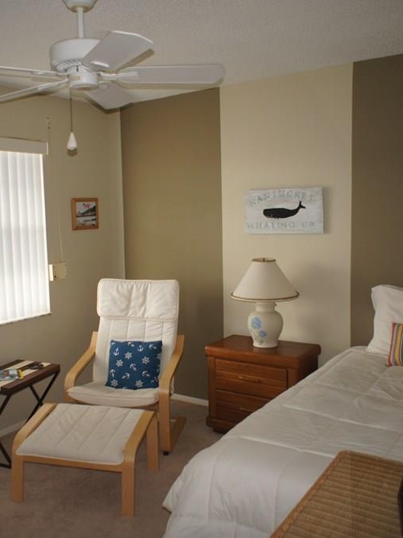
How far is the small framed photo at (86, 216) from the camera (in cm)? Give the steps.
Edge pixels: (85, 197), (85, 230)
True span ≈ 26.2 cm
Apparent span = 230 - 197 = 33 px
Focal length ≈ 540 px
Distance = focal length · true span / apparent span = 540 · 26.2 / 33 = 428.7 cm
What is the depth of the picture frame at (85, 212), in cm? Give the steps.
Edge pixels: (85, 197), (85, 230)
True span ≈ 26.1 cm
Apparent span = 230 - 197 = 33 px
Distance = focal length · true span / apparent span = 540 · 26.1 / 33 = 427.1 cm
